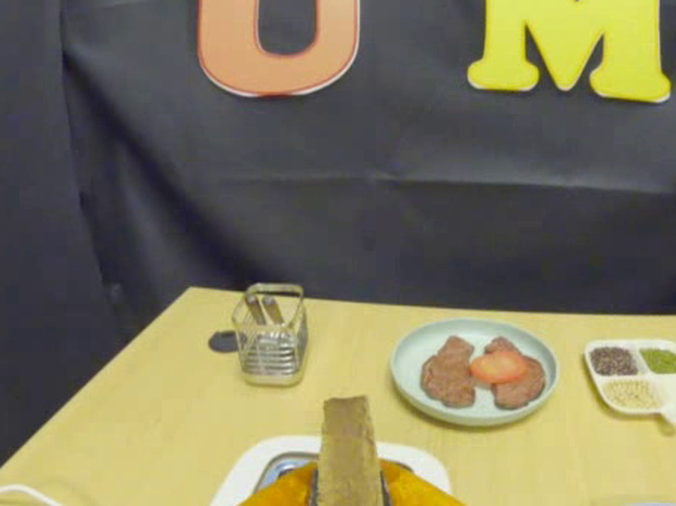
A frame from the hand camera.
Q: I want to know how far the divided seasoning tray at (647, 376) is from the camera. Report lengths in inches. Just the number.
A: 19.3
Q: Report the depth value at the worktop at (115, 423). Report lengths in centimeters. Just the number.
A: 44.8
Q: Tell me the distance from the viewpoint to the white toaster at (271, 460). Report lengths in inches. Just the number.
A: 9.7
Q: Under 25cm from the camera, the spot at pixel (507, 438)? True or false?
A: False
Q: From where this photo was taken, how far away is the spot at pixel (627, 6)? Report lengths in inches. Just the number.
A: 23.0
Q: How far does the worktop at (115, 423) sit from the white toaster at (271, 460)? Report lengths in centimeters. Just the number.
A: 29.7
